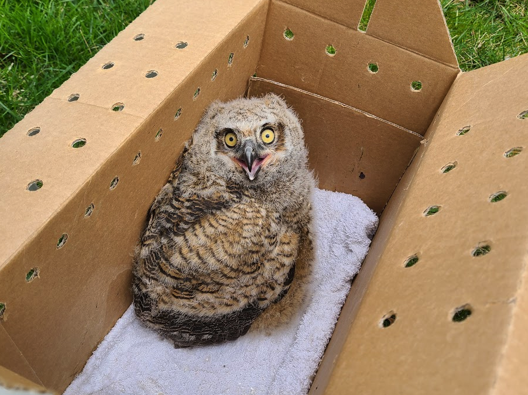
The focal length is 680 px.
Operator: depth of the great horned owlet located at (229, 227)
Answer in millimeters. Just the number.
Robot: 743
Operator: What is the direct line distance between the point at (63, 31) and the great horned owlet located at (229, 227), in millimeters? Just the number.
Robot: 438
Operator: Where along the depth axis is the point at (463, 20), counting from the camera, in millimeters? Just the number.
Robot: 1072
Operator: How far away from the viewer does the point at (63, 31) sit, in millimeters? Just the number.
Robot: 979
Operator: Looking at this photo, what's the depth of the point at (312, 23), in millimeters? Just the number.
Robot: 825
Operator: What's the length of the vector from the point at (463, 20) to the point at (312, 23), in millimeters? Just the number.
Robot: 361
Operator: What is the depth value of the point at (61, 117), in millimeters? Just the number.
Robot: 676
